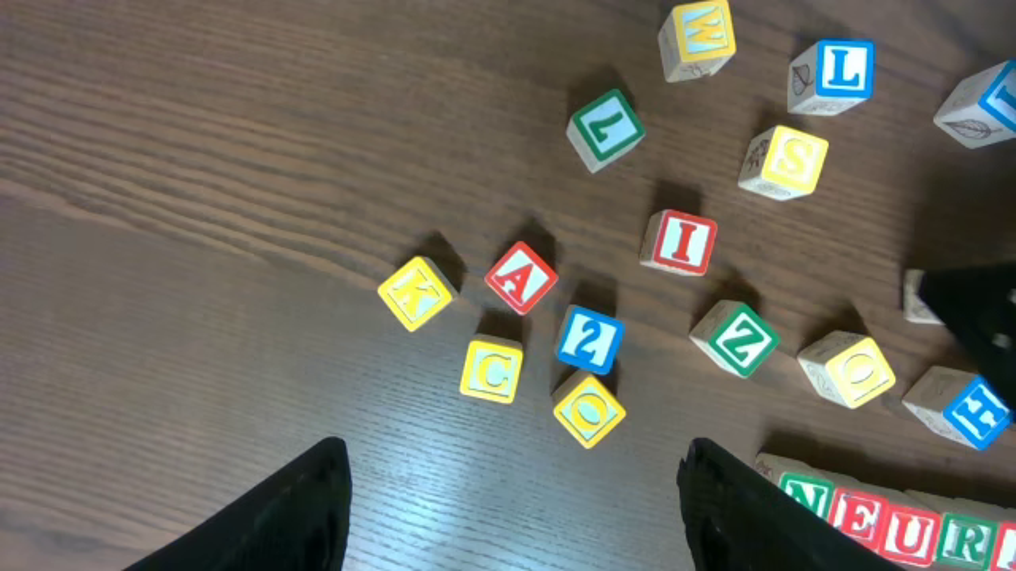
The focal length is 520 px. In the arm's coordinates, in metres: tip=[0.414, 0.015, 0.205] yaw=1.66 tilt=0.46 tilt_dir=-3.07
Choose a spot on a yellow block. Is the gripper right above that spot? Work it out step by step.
Yellow block: pixel (418, 294)
Going straight down, the gripper lands at: (505, 351)
Gap right in the picture ≈ -0.046 m
Gap up in the picture ≈ 0.030 m
Picture right, in the arm's axes = (cos(yaw), sin(yaw)) = (cos(1.66), sin(1.66)) = (-0.089, 0.996)
Picture up, in the arm's axes = (-sin(yaw), cos(yaw)) = (-0.996, -0.089)
Move = gap right * picture right + gap up * picture up = -0.046 * (-0.089, 0.996) + 0.030 * (-0.996, -0.089) = (-0.026, -0.048) m
Goal = tip + move = (0.414, 0.015) + (-0.026, -0.048) = (0.388, -0.033) m
Distance to move = sqrt((-0.026)^2 + (-0.048)^2) = 0.055 m
Lined up (within 0.02 m)? 0.055 >= 0.02, so no
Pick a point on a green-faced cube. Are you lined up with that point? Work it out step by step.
Green-faced cube: pixel (605, 132)
Going straight down, the gripper lands at: (505, 351)
Gap right in the picture ≈ 0.053 m
Gap up in the picture ≈ 0.117 m
Picture right, in the arm's axes = (cos(yaw), sin(yaw)) = (cos(1.66), sin(1.66)) = (-0.089, 0.996)
Picture up, in the arm's axes = (-sin(yaw), cos(yaw)) = (-0.996, -0.089)
Move = gap right * picture right + gap up * picture up = 0.053 * (-0.089, 0.996) + 0.117 * (-0.996, -0.089) = (-0.121, 0.042) m
Goal = tip + move = (0.414, 0.015) + (-0.121, 0.042) = (0.293, 0.057) m
Distance to move = sqrt((-0.121)^2 + 0.042^2) = 0.128 m
Lined up (within 0.02 m)? 0.128 >= 0.02, so no
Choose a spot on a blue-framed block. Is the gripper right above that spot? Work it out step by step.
Blue-framed block: pixel (583, 359)
Going straight down, the gripper lands at: (505, 351)
Gap right in the picture ≈ 0.042 m
Gap up in the picture ≈ -0.004 m
Picture right, in the arm's axes = (cos(yaw), sin(yaw)) = (cos(1.66), sin(1.66)) = (-0.089, 0.996)
Picture up, in the arm's axes = (-sin(yaw), cos(yaw)) = (-0.996, -0.089)
Move = gap right * picture right + gap up * picture up = 0.042 * (-0.089, 0.996) + (-0.004) * (-0.996, -0.089) = (0.000, 0.042) m
Goal = tip + move = (0.414, 0.015) + (0.000, 0.042) = (0.414, 0.057) m
Distance to move = sqrt(0.000^2 + 0.042^2) = 0.042 m
Lined up (within 0.02 m)? 0.042 >= 0.02, so no
